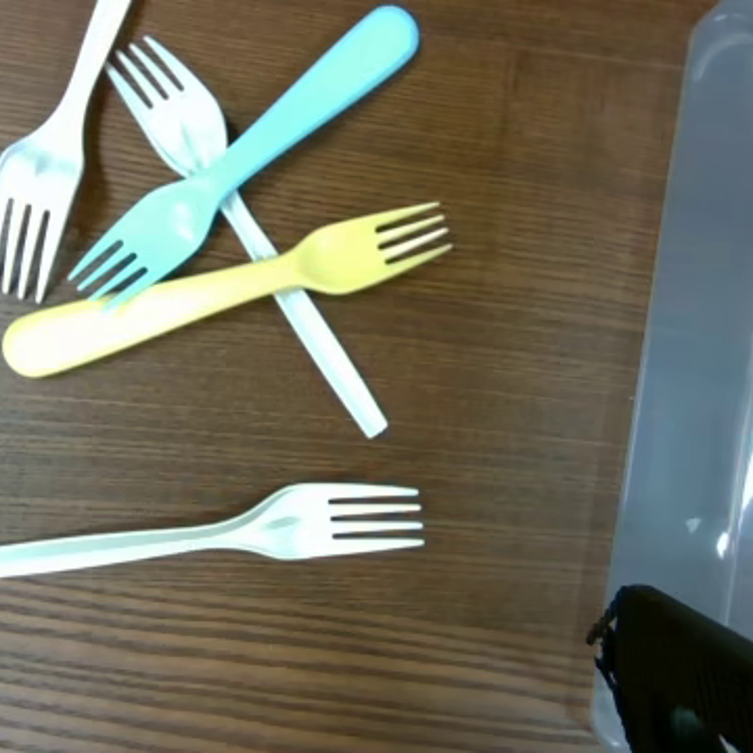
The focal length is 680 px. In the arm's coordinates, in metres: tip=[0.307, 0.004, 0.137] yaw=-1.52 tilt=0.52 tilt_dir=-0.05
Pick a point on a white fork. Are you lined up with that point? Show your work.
White fork: pixel (289, 530)
Going straight down, the gripper lands at: (266, 498)
Gap right in the image ≈ 0.008 m
Gap up in the image ≈ -0.011 m
Image right, in the arm's axes = (cos(yaw), sin(yaw)) = (cos(-1.52), sin(-1.52)) = (0.051, -0.999)
Image up, in the arm's axes = (-sin(yaw), cos(yaw)) = (0.999, 0.051)
Move = gap right * image right + gap up * image up = 0.008 * (0.051, -0.999) + (-0.011) * (0.999, 0.051) = (-0.011, -0.009) m
Target = tip + move = (0.307, 0.004) + (-0.011, -0.009) = (0.296, -0.005) m
Distance to move = sqrt((-0.011)^2 + (-0.009)^2) = 0.014 m
Lined up (within 0.02 m)? 0.014 < 0.02, so yes
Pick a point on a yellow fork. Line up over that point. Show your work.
Yellow fork: pixel (67, 335)
Going straight down, the gripper lands at: (266, 498)
Gap right in the image ≈ -0.069 m
Gap up in the image ≈ 0.056 m
Image right, in the arm's axes = (cos(yaw), sin(yaw)) = (cos(-1.52), sin(-1.52)) = (0.051, -0.999)
Image up, in the arm's axes = (-sin(yaw), cos(yaw)) = (0.999, 0.051)
Move = gap right * image right + gap up * image up = -0.069 * (0.051, -0.999) + 0.056 * (0.999, 0.051) = (0.052, 0.072) m
Target = tip + move = (0.307, 0.004) + (0.052, 0.072) = (0.359, 0.076) m
Distance to move = sqrt(0.052^2 + 0.072^2) = 0.089 m
Lined up to begin with (within 0.02 m)? 0.089 >= 0.02, so no
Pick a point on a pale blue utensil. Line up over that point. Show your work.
Pale blue utensil: pixel (155, 239)
Going straight down, the gripper lands at: (266, 498)
Gap right in the image ≈ -0.040 m
Gap up in the image ≈ 0.088 m
Image right, in the arm's axes = (cos(yaw), sin(yaw)) = (cos(-1.52), sin(-1.52)) = (0.051, -0.999)
Image up, in the arm's axes = (-sin(yaw), cos(yaw)) = (0.999, 0.051)
Move = gap right * image right + gap up * image up = -0.040 * (0.051, -0.999) + 0.088 * (0.999, 0.051) = (0.086, 0.044) m
Target = tip + move = (0.307, 0.004) + (0.086, 0.044) = (0.393, 0.048) m
Distance to move = sqrt(0.086^2 + 0.044^2) = 0.097 m
Lined up to begin with (within 0.02 m)? 0.097 >= 0.02, so no
